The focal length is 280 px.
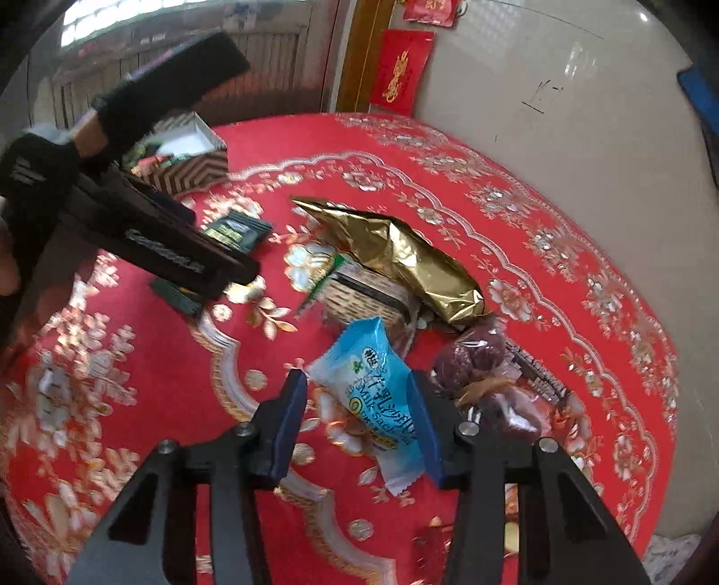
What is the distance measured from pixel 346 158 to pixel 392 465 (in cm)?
34.5

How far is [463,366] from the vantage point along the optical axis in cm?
13.0

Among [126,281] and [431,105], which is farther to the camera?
[431,105]

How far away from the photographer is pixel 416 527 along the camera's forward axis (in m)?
0.105

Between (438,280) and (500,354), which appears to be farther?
(438,280)

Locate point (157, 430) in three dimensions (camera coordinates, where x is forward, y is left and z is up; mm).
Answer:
(110, 109, -69)

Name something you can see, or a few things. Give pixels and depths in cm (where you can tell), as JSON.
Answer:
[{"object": "light blue milk-snack packet", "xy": [373, 396], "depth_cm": 11.7}, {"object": "gold foil packet", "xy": [404, 260], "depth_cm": 17.5}, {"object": "clear-wrapped biscuit", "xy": [364, 293]}]

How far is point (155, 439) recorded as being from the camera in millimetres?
107

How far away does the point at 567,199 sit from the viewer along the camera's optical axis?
0.389 meters

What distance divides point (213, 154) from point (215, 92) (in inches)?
17.76

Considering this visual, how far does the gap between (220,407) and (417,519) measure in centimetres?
11.9

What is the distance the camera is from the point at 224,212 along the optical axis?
22.4 centimetres

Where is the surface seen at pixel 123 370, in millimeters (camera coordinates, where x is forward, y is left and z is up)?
(124, 145, -42)

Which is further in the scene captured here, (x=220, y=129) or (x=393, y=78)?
(x=393, y=78)

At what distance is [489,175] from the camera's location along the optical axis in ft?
1.339

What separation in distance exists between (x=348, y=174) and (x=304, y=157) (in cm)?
6.8

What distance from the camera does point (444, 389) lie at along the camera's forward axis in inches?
5.32

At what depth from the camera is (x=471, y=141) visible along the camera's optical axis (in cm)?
50.1
